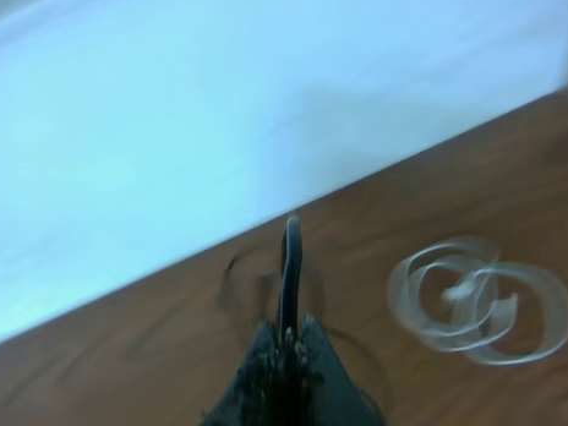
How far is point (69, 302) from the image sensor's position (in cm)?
58.5

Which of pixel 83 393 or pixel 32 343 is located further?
pixel 32 343

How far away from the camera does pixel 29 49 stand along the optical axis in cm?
31.4

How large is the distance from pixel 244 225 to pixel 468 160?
32.2cm

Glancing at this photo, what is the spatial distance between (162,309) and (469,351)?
0.388 meters

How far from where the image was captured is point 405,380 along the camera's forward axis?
419mm

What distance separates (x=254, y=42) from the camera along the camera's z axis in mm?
371

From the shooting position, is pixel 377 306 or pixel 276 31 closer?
pixel 276 31

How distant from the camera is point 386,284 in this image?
48.1cm

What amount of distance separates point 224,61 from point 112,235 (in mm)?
270

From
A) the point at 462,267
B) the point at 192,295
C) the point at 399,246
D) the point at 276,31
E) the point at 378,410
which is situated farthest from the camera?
the point at 192,295

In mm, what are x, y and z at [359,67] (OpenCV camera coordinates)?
(82, -158, 432)

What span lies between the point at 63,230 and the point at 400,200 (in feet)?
1.412

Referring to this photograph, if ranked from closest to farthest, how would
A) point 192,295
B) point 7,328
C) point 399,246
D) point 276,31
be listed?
point 276,31, point 399,246, point 192,295, point 7,328

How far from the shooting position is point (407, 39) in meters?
0.423

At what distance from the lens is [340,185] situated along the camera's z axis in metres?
0.574

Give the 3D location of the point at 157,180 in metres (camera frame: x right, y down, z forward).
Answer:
(-0.147, -0.038, 0.459)

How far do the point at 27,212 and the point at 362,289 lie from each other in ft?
1.299

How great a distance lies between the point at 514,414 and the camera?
0.376 m

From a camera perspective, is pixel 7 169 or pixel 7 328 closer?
pixel 7 169

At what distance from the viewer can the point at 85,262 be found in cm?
52.7

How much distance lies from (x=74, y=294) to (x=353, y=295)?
40.1 cm

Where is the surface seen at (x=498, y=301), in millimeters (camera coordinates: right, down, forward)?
(234, 97, 434)
